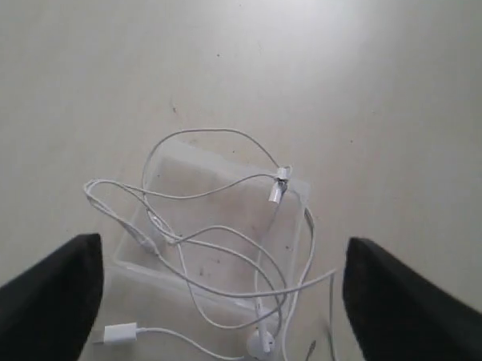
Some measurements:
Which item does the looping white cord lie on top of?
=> The translucent plastic item
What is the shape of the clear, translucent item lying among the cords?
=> It is roughly rectangular with rounded corners.
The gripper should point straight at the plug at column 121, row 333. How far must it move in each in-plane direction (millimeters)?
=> left by 62 mm, down by 105 mm
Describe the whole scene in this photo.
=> A tangle of thin white cord with small white connector-like ends lies over a translucent plastic item on a plain, pale surface. Two dark, blurry shapes, probably the gripper's fingers, reach in from the lower left and lower right. The upper part of the surface is mostly empty.
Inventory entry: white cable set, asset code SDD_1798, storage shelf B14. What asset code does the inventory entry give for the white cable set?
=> The asset code given is SDD_1798.
